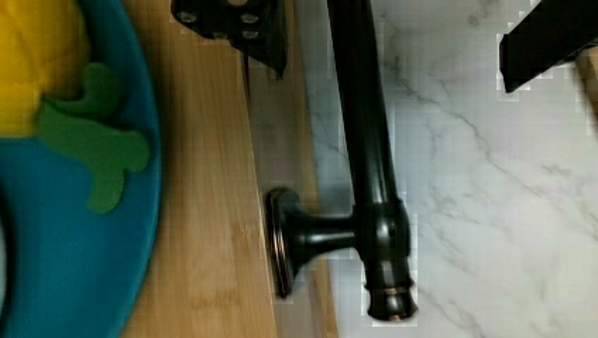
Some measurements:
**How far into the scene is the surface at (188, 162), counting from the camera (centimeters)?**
18.5 centimeters.

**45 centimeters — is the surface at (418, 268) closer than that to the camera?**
Yes.

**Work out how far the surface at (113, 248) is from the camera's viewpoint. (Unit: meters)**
0.181 meters.

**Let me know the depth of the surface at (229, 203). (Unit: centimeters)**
18.1 centimeters.

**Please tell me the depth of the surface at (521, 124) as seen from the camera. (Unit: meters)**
0.277 meters.

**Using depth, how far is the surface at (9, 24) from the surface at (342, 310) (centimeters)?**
25.0 centimeters.

